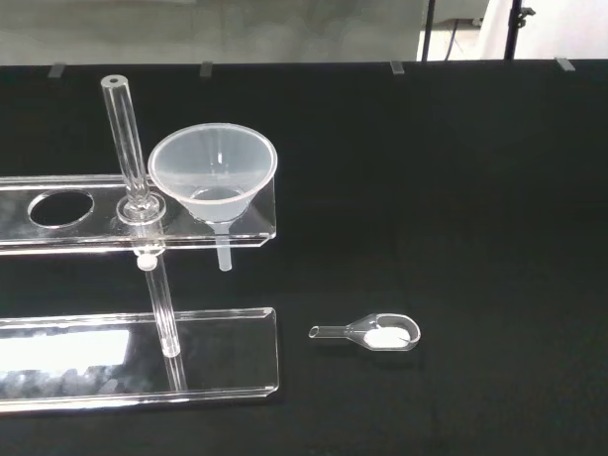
camera-nearest of the spot at pixel 183,285 and the funnel stand at pixel 102,206:
funnel stand at pixel 102,206
camera-nearest of the spot at pixel 329,49 and the spot at pixel 34,361:
spot at pixel 34,361
camera-nearest of the spot at pixel 313,198 and the spot at pixel 440,310:
spot at pixel 440,310
the funnel stand at pixel 102,206 to the spot at pixel 458,386 straight line (cm):
35
range to the spot at pixel 458,386 (cm):
55
